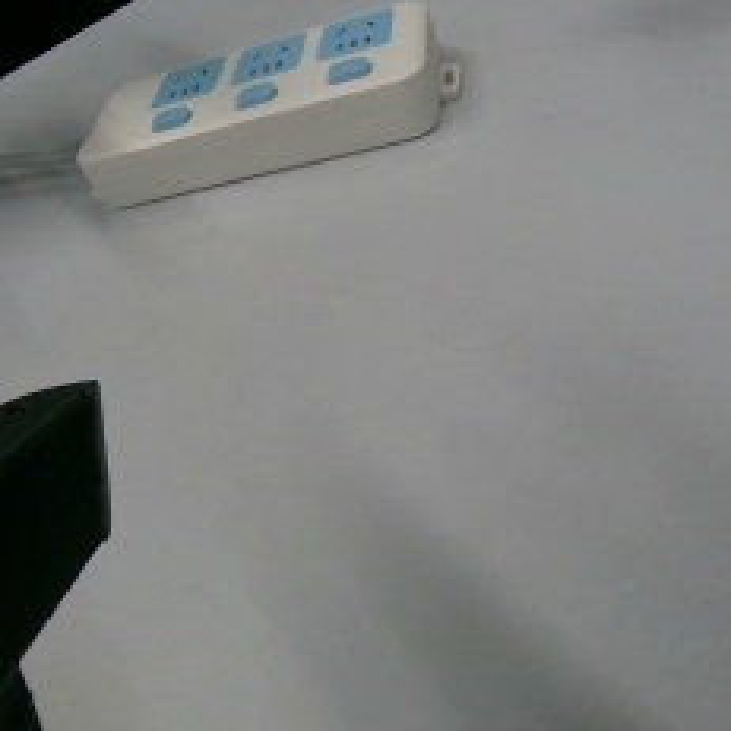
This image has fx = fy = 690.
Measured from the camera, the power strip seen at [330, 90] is 11 in away.
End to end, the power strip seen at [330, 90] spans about 6 in.
